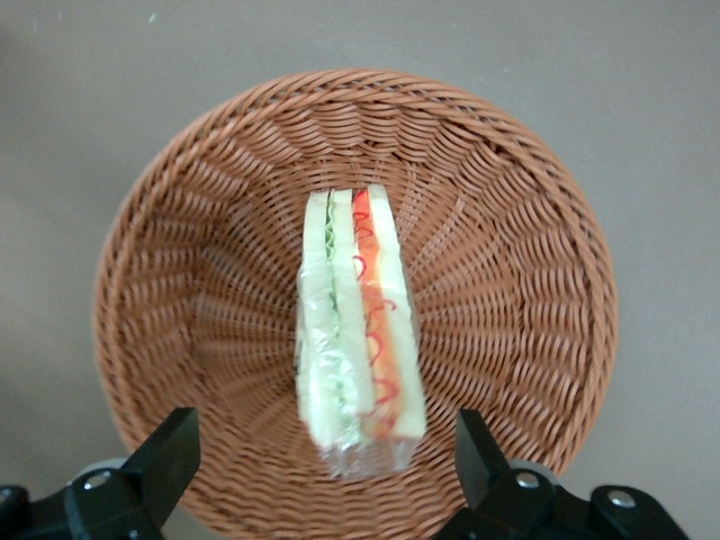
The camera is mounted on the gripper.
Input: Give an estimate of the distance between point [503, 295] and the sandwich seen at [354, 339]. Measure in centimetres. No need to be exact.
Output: 13 cm
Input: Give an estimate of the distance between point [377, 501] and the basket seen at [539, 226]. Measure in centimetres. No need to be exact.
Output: 21 cm
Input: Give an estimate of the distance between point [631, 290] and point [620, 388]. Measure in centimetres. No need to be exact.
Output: 7 cm
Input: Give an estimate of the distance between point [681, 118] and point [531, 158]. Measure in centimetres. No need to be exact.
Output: 13 cm
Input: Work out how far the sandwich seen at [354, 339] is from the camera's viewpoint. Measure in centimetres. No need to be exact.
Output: 19 cm
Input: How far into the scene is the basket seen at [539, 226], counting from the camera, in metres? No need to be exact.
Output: 0.25 m
